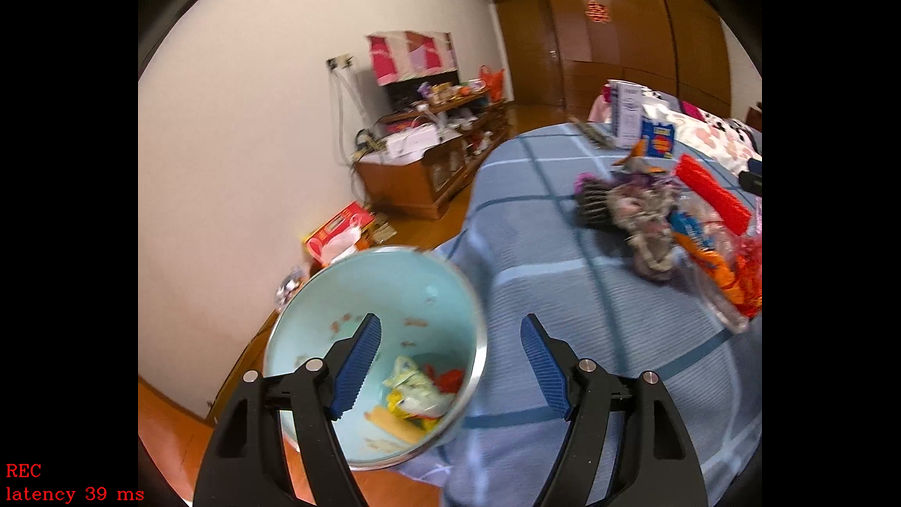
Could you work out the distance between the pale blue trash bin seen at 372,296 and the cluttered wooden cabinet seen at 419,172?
95.2 cm.
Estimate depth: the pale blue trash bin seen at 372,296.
29.5 cm.
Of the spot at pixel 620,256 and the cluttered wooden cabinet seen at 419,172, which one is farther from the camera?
The cluttered wooden cabinet seen at 419,172.
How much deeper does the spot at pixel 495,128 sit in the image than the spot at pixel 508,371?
166.0 cm.
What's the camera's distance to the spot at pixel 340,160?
118.2 cm.
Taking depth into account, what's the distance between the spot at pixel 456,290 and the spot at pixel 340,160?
128.7 cm.
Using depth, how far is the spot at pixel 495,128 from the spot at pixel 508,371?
205.2 cm.
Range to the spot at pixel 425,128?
103.8 cm.
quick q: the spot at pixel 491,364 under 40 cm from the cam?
Yes.
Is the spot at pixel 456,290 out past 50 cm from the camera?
No.
